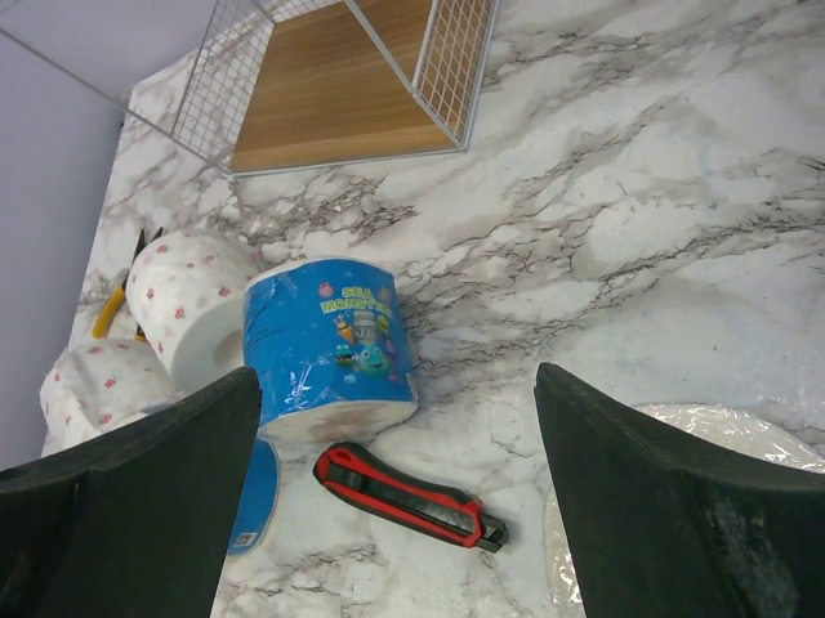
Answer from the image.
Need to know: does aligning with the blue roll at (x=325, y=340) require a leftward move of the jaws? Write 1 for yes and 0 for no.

1

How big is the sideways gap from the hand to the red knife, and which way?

2.2 cm right

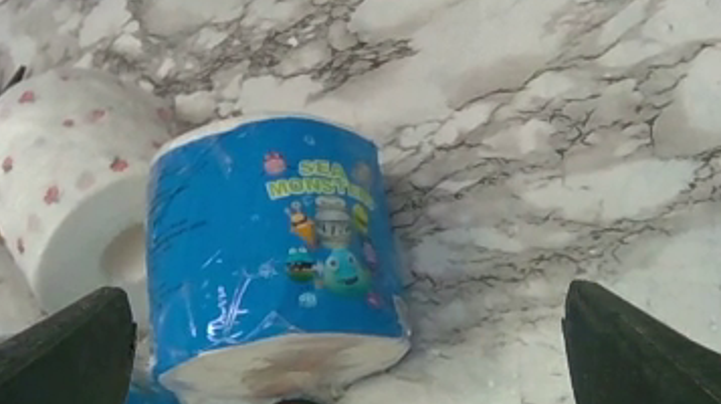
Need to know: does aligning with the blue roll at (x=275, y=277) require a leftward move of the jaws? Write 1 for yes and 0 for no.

1

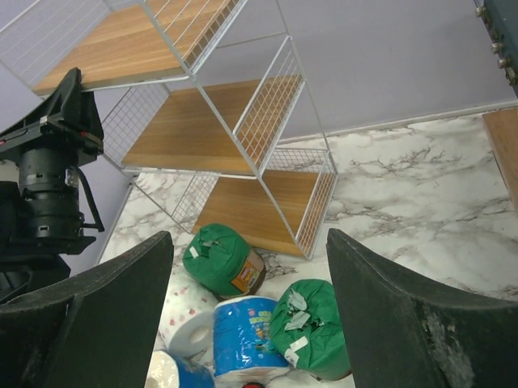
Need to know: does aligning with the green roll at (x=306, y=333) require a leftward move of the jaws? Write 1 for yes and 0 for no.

0

